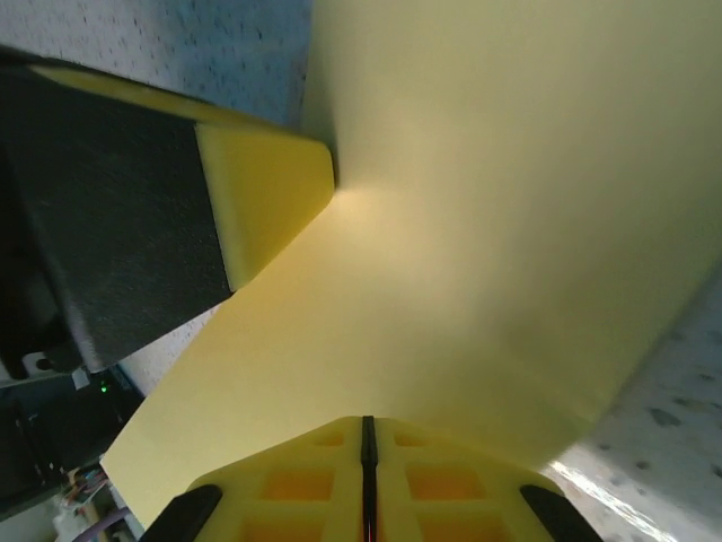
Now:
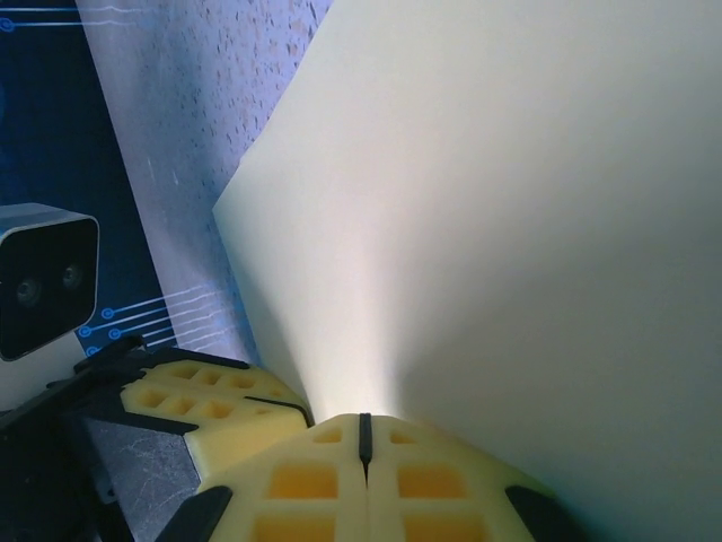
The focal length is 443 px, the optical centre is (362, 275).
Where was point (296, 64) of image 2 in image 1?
out of view
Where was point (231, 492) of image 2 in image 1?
on the gripper
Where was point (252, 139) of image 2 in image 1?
out of view
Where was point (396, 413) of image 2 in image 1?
moved
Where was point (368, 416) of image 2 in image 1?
on the gripper
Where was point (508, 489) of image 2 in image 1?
on the gripper
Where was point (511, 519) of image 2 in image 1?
on the gripper
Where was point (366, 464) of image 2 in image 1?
on the gripper
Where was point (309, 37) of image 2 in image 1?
out of view
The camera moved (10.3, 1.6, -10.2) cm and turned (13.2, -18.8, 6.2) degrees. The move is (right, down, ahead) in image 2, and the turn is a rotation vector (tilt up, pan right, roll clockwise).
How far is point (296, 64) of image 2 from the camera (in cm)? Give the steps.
Match in image 1: out of view, so can't triangulate
Estimated depth ~ 9.2 cm
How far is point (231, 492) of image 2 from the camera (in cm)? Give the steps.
Match in image 1: it moves with the camera, so can't triangulate
Estimated depth ~ 6.2 cm
